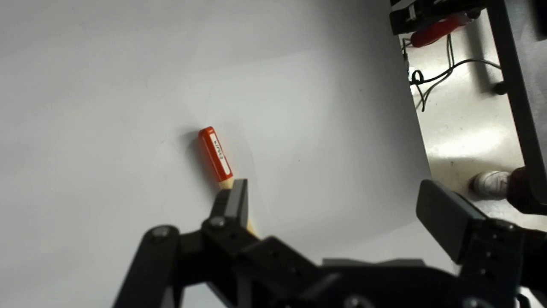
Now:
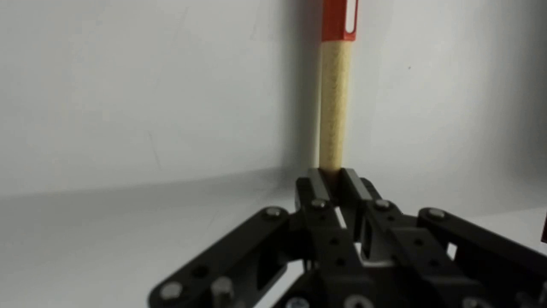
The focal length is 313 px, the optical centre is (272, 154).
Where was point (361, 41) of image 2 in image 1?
[267, 159]
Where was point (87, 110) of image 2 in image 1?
[133, 241]
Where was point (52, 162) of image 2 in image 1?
[122, 272]
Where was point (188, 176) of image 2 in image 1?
hidden
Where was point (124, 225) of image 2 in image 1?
hidden
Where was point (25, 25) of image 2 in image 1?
[99, 210]
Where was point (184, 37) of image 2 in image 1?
[172, 190]
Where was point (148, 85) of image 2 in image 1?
[160, 219]
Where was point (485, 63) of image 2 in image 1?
[349, 144]
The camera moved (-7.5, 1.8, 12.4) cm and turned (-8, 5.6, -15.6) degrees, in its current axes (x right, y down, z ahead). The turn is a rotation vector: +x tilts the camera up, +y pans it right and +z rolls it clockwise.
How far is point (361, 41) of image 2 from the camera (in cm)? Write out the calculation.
In image 1: (267, 159)
Lens distortion: small
Without the rotation = (267, 159) rotated by (8, -5.6, 15.6) degrees = (241, 110)
Shift in x = 241 - 361 = -120 px
Pixels from centre = 241 - 272 = -31 px
Depth = (focal length · move right - pixels from centre · move ahead) / shift = (313 · (-7.5) - (-31) · 12.4) / (-120) = (-2347.5 - (-384.4)) / (-120) = -1963.1 / (-120) = 16.4 cm
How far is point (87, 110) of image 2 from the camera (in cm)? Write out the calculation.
In image 1: (133, 241)
Lens distortion: small
Without the rotation = (133, 241) rotated by (8, -5.6, 15.6) degrees = (85, 154)
Shift in y = 154 - 110 = 44 px
Pixels from centre = 154 - 154 = 0 px
Depth = (focal length · move down - pixels from centre · move ahead) / shift = (313 · 1.8 - 0 · 12.4) / 44 = (563.4 - 0) / 44 = 563.4 / 44 = 12.8 cm
